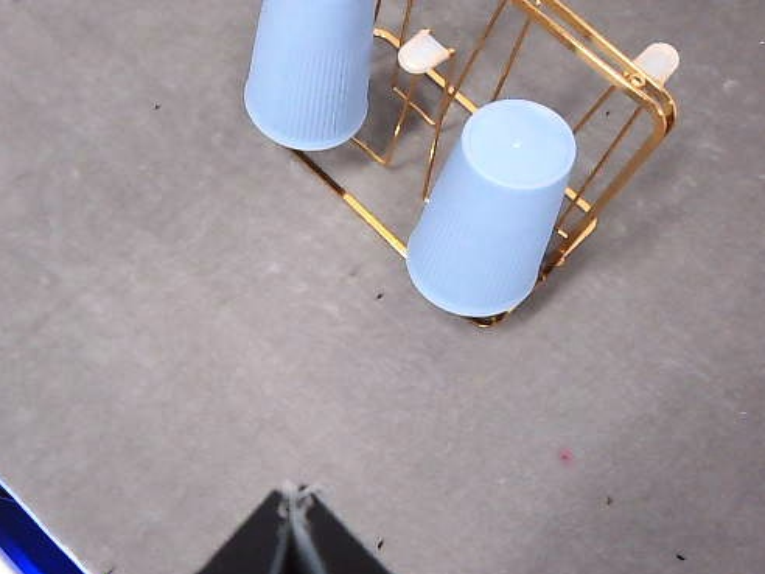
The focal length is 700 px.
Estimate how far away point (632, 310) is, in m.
0.49
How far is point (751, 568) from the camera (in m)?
0.44
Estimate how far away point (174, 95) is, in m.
0.52
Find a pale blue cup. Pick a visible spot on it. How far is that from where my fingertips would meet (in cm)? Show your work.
Where the fingertips would meet: at (303, 539), depth ≈ 12.3 cm
Pale blue cup: at (308, 78), depth ≈ 41.2 cm
Forward = object depth - fingertip depth = 41.2 - 12.3 = 28.9 cm
Right of the fingertips ≈ 0.5 cm
Down from the fingertips ≈ -20.1 cm
Distance = √(forward² + right² + down²) = √(28.9² + 0.5² + (-20.1)²) = 35.2 cm
